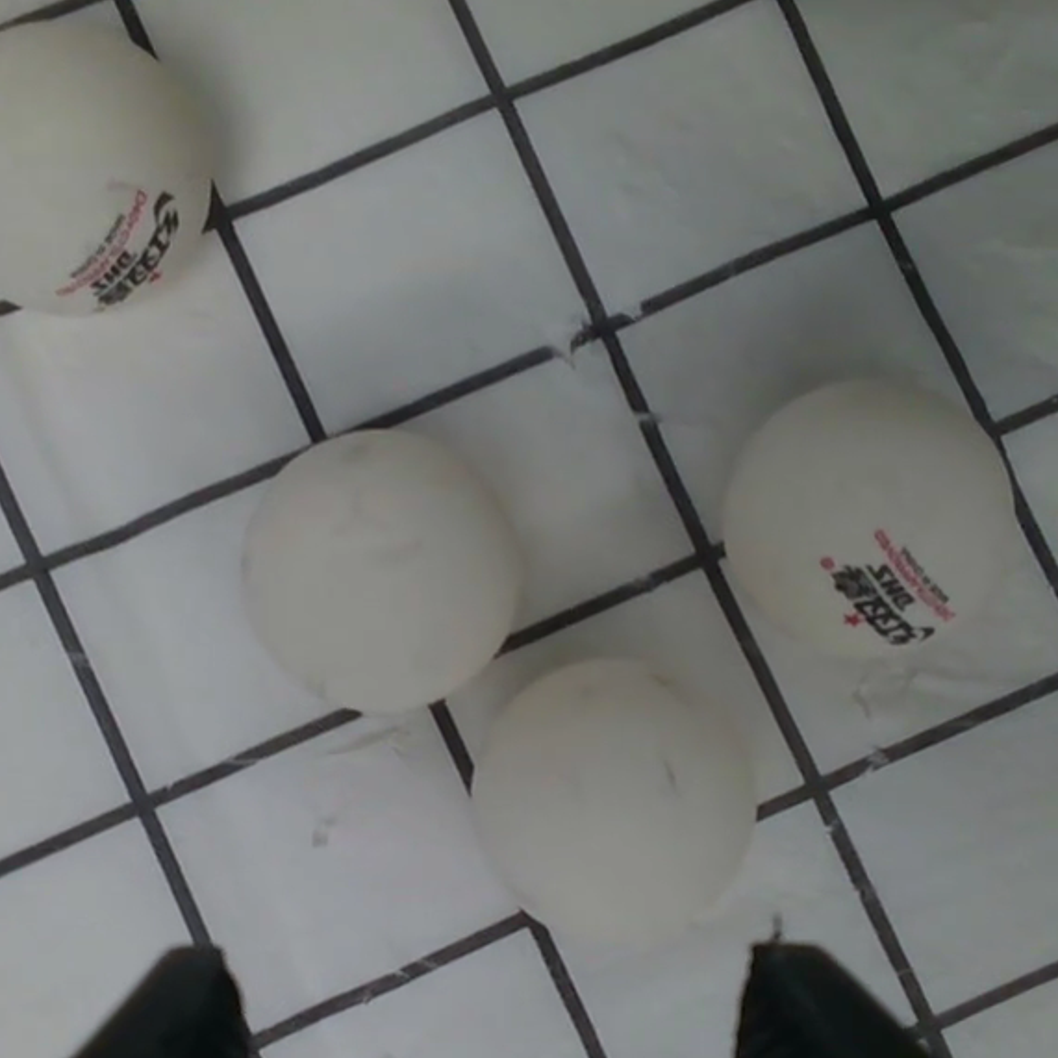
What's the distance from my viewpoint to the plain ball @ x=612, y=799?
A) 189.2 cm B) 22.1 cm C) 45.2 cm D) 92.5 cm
B
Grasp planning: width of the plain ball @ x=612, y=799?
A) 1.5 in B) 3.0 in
A
